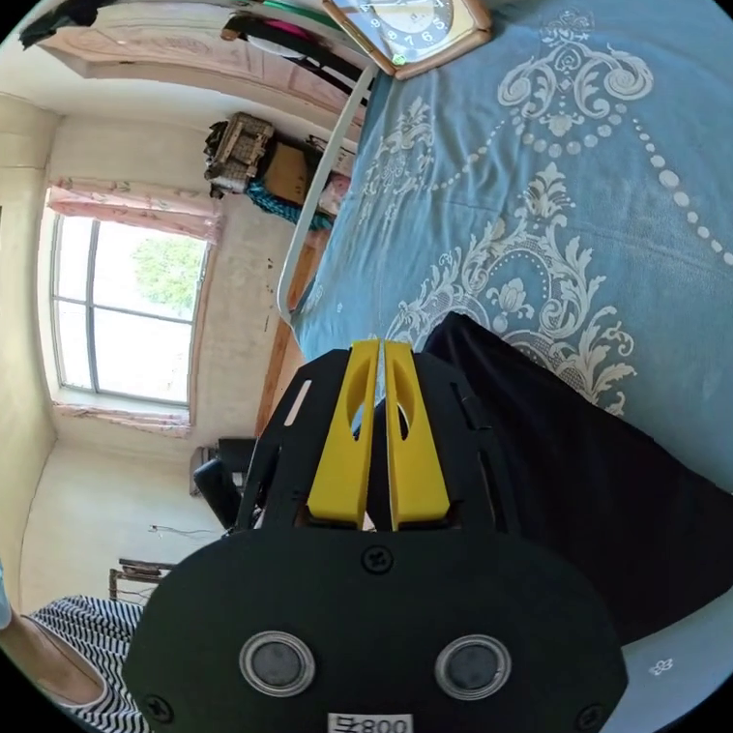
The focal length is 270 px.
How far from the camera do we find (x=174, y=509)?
11.179 feet

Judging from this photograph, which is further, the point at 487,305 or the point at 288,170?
the point at 288,170

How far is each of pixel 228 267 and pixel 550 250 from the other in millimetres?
3682

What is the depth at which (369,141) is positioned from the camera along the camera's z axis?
755 mm

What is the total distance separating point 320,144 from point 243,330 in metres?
2.654

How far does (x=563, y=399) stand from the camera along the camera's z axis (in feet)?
0.783

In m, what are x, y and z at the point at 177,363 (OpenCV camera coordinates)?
(-2.975, -0.016, 3.692)

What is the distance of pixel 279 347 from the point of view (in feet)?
13.186

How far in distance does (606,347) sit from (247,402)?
4.687 m

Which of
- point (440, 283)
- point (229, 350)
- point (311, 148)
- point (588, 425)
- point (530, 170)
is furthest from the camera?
point (229, 350)

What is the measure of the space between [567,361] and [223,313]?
12.931ft

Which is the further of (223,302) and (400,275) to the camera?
(223,302)

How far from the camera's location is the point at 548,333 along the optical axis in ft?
0.922

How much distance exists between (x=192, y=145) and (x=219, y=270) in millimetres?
1624

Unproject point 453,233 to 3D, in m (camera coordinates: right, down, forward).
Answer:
(0.153, -0.235, 0.431)

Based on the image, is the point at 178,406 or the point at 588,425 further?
the point at 178,406

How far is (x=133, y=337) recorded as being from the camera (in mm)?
3208

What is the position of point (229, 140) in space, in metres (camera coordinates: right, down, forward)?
(-1.187, -1.868, 1.626)

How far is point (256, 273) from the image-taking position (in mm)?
3333

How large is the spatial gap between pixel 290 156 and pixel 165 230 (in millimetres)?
1824

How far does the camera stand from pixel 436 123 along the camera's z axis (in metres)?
0.472

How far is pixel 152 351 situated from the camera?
3.436 m

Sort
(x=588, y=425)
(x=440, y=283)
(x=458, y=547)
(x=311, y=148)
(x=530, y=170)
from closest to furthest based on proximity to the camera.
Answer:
1. (x=458, y=547)
2. (x=588, y=425)
3. (x=530, y=170)
4. (x=440, y=283)
5. (x=311, y=148)
